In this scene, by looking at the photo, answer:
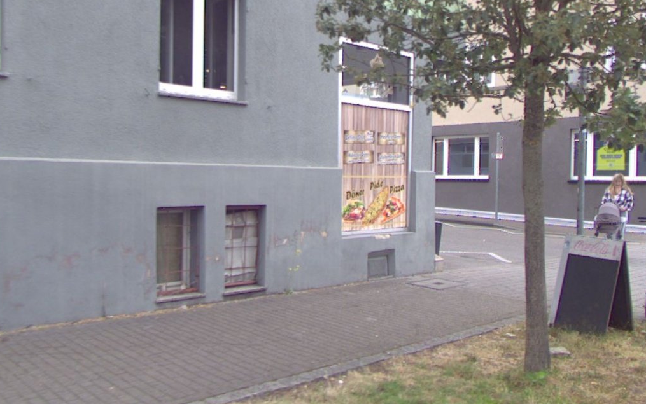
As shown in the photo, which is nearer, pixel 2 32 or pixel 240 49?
pixel 2 32

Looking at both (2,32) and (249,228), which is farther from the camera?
(249,228)

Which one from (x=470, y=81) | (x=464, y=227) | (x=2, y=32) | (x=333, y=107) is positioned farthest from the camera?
(x=464, y=227)

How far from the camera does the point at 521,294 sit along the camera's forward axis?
8.55 m

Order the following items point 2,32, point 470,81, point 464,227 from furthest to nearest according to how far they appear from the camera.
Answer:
1. point 464,227
2. point 2,32
3. point 470,81

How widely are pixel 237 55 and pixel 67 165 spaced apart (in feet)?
9.00

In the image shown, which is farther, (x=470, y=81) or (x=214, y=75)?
(x=214, y=75)

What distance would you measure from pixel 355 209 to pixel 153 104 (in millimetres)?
3696

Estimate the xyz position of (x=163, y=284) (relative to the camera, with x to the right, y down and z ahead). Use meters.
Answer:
(-1.82, 0.91, 7.07)

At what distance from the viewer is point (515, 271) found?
10912 millimetres

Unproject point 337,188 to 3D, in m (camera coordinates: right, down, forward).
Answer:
(0.18, -0.18, 8.82)

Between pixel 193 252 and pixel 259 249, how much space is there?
3.04ft

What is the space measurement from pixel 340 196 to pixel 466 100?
3918 millimetres

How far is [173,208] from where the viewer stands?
724cm

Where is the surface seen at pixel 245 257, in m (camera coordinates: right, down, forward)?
(-0.98, 0.67, 7.88)

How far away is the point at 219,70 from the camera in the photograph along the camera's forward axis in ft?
26.6

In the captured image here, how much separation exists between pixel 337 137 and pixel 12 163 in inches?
181

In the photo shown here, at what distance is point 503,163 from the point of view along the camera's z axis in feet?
78.2

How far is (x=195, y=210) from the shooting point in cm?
737

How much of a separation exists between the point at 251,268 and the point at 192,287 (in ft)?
3.16

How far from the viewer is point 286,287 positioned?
8.16 metres

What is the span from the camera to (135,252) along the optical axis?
6.58 m

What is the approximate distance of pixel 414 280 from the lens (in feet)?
31.4
